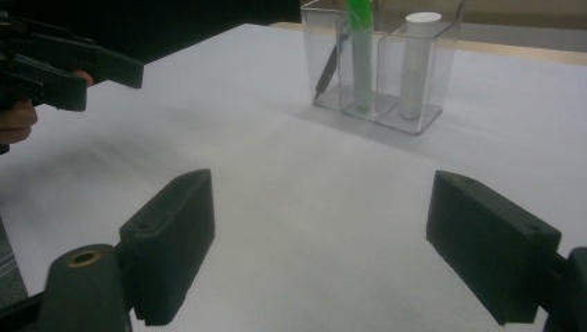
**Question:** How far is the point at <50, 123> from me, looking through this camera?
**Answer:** about 39 centimeters

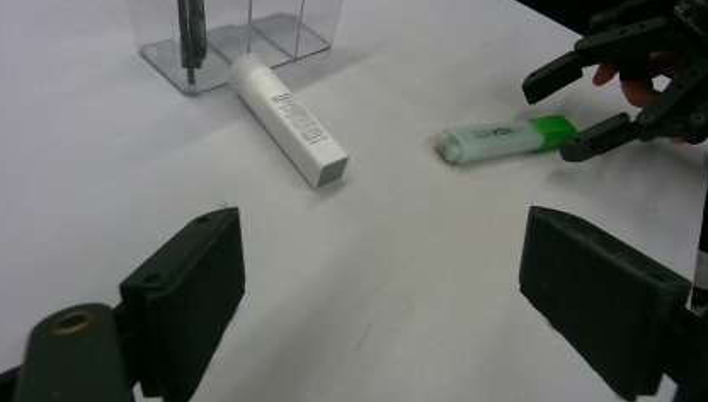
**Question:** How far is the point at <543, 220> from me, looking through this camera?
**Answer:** about 9 centimeters

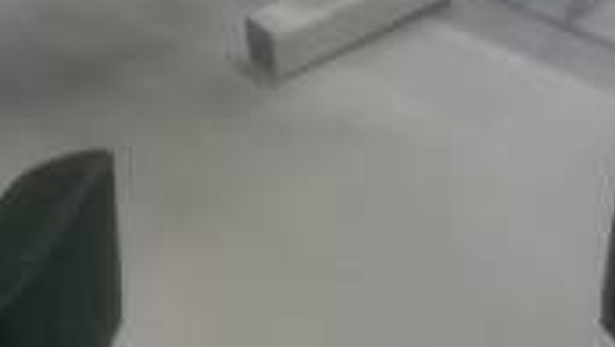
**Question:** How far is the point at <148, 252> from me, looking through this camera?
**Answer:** about 22 centimeters

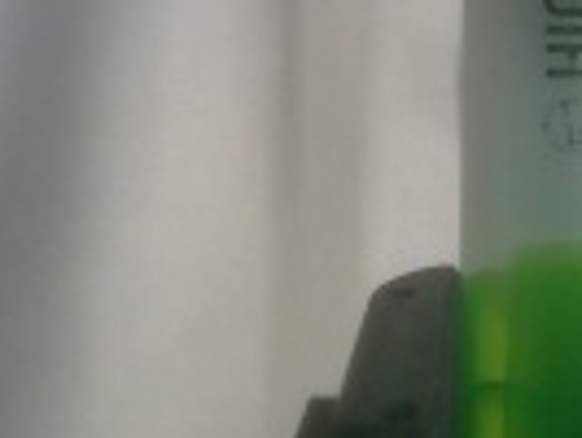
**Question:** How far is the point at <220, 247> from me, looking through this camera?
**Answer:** about 16 centimeters

